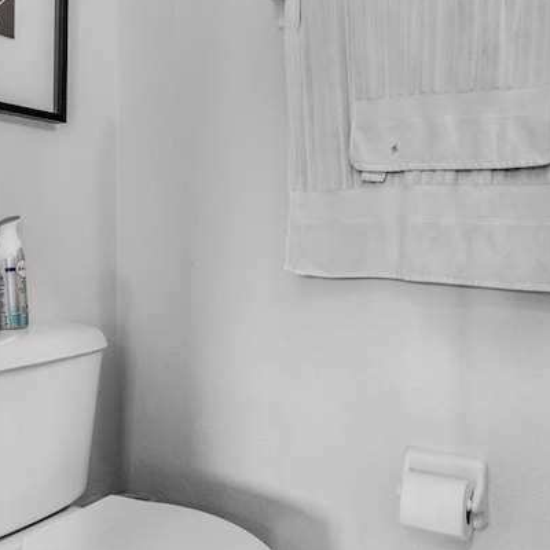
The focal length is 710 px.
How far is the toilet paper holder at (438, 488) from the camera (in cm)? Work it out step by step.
Opposite edges: (443, 452), (443, 536)
Physical span ≈ 14.2 cm
Span in pixels = 536 − 452 = 84 px
Depth = focal length × physical span / span in pixels = 710 × 14.2 / 84 = 120.0 cm
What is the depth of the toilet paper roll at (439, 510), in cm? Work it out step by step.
Opposite edges: (399, 506), (471, 506)
Physical span ≈ 11.5 cm
Span in pixels = 471 − 399 = 72 px
Depth = focal length × physical span / span in pixels = 710 × 11.5 / 72 = 113.4 cm
